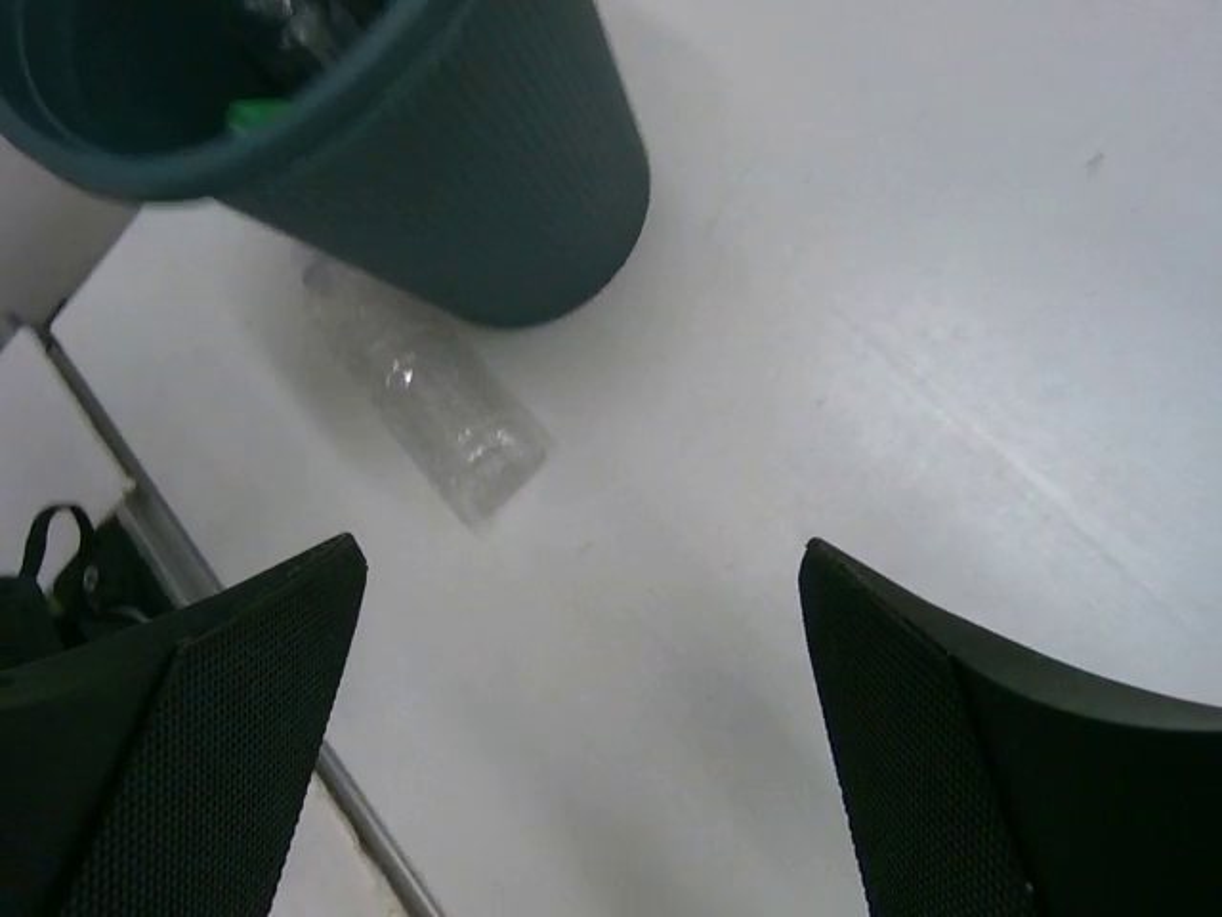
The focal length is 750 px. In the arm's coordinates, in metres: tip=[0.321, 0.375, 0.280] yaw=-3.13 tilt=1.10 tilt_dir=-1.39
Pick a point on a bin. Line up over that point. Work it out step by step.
Bin: pixel (476, 191)
Going straight down, the gripper lands at: (760, 589)
Error right in the picture ~ -0.084 m
Error up in the picture ~ 0.150 m
Picture right, in the arm's axes = (cos(yaw), sin(yaw)) = (cos(-3.13), sin(-3.13)) = (-1.000, -0.012)
Picture up, in the arm's axes = (-sin(yaw), cos(yaw)) = (0.012, -1.000)
Move = error right * picture right + error up * picture up = -0.084 * (-1.000, -0.012) + 0.150 * (0.012, -1.000) = (0.086, -0.149) m
New position = tip + move = (0.321, 0.375) + (0.086, -0.149) = (0.407, 0.226) m
Length of the move = sqrt(0.086**2 + (-0.149)**2) = 0.172 m
Lined up before the move (within 0.02 m)? 0.172 >= 0.02, so no
